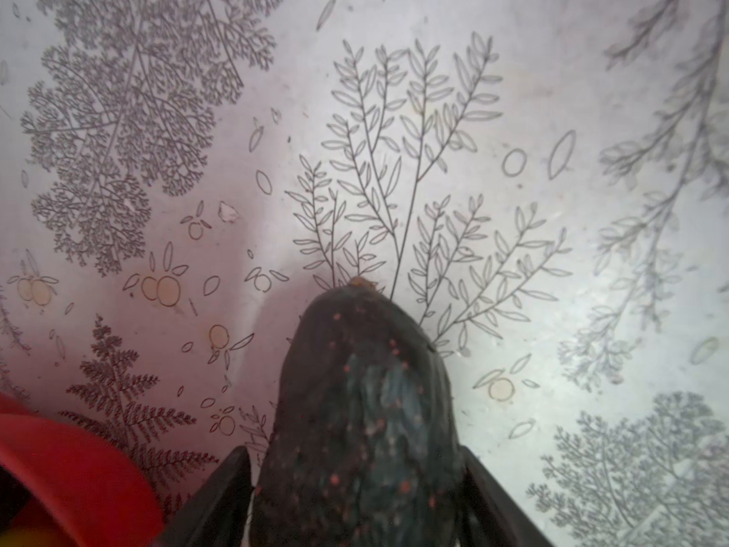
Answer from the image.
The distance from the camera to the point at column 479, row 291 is 94 millimetres.
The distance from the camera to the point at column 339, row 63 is 90 millimetres.
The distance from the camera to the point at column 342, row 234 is 97 millimetres.
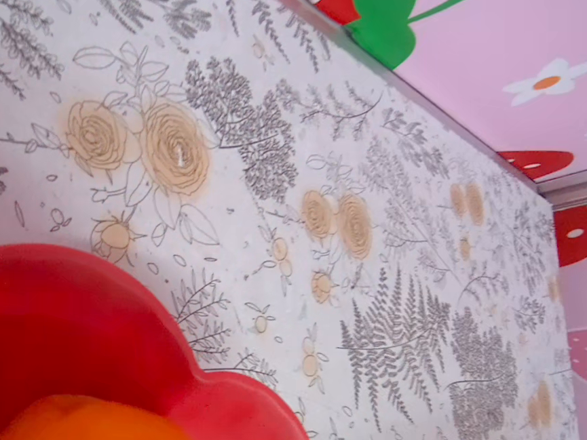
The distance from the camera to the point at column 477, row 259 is 475 millimetres.
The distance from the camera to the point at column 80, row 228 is 157 millimetres.
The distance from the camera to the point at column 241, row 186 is 239 millimetres.
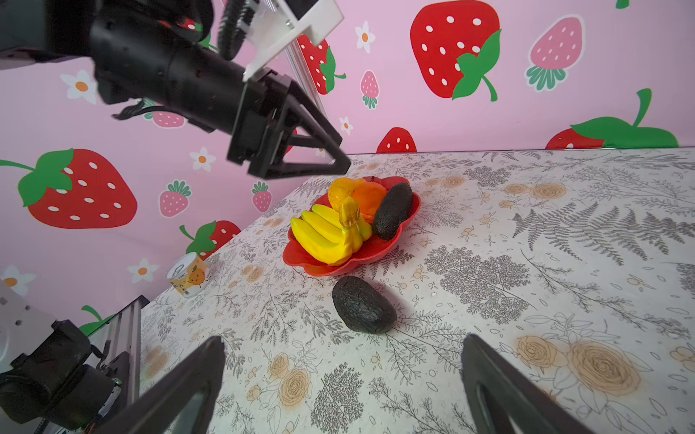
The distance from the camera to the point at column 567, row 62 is 385 millimetres.
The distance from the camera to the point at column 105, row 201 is 578 millimetres.
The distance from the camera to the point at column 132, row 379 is 403 millimetres.
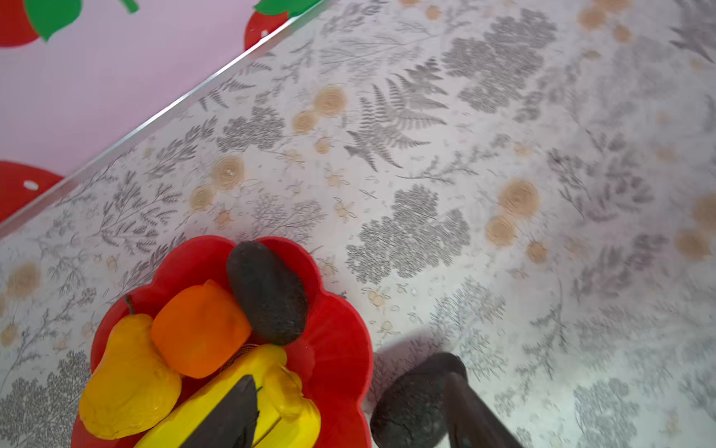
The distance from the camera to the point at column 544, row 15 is 349 millimetres.
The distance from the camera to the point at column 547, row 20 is 347 millimetres.
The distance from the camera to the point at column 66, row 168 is 336 millimetres.
